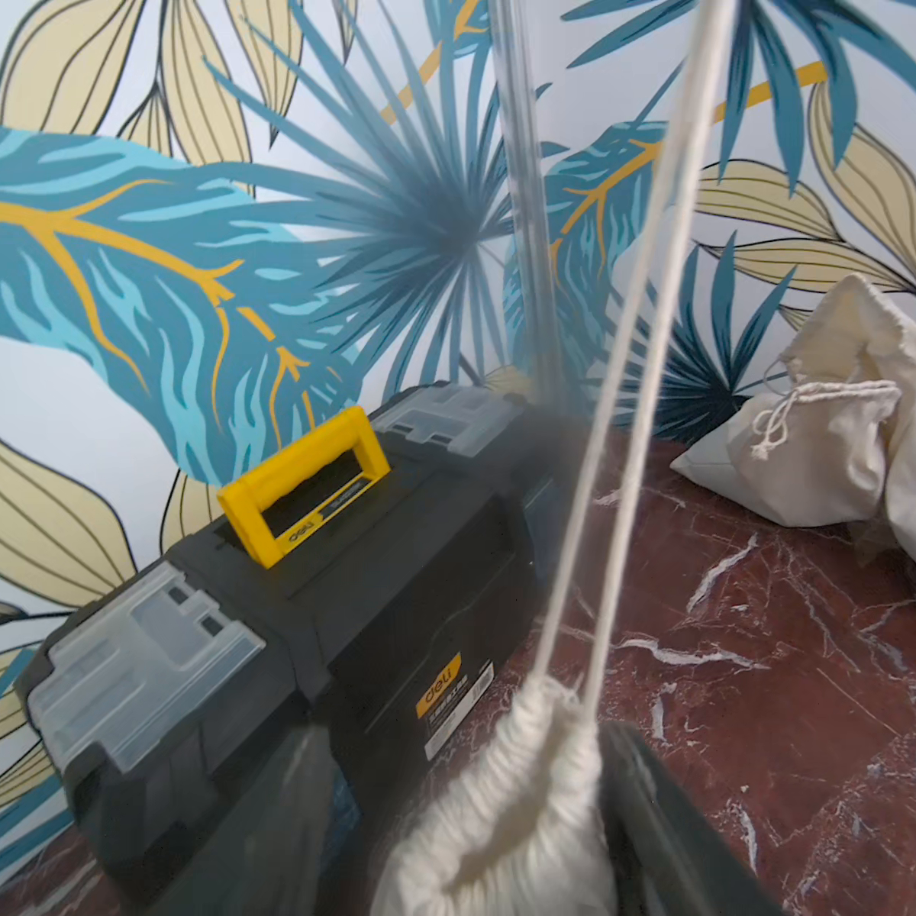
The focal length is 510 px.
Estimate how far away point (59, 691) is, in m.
0.286
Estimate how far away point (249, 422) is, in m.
0.484
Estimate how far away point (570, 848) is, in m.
0.081
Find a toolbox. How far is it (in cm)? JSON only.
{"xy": [342, 608], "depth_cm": 30.8}
